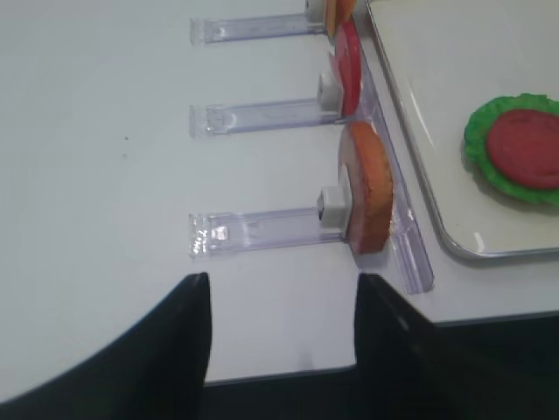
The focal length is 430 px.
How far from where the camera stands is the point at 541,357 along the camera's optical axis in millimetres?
305

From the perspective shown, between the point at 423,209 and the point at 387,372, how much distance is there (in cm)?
29.2

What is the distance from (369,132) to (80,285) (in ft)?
0.81

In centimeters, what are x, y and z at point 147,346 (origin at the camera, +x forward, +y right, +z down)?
(8.1, -2.4, 2.5)

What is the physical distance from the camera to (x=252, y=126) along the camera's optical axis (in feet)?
1.36

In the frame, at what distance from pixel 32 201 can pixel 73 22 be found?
0.25 m

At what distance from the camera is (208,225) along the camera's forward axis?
361mm

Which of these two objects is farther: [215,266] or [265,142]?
[265,142]

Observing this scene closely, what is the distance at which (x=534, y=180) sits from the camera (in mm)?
343

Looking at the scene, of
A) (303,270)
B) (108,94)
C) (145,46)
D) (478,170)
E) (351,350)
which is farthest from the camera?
(145,46)

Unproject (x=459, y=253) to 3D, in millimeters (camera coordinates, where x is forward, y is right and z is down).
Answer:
(343, 143, 34)

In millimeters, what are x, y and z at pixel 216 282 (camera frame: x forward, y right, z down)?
(337, -49, 56)

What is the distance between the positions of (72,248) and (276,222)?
0.17m

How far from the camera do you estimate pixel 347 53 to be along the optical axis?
36.1 cm

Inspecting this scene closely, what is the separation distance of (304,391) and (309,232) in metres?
0.12

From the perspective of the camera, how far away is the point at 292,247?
0.35m

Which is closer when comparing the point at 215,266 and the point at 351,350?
the point at 351,350

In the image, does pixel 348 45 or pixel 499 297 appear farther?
pixel 348 45

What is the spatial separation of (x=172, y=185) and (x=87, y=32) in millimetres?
247

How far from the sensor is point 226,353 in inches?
12.25

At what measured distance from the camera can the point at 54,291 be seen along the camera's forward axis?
335 mm

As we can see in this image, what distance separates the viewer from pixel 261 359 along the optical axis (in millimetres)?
309

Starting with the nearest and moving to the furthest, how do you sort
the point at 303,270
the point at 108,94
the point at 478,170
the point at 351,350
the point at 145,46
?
1. the point at 351,350
2. the point at 303,270
3. the point at 478,170
4. the point at 108,94
5. the point at 145,46
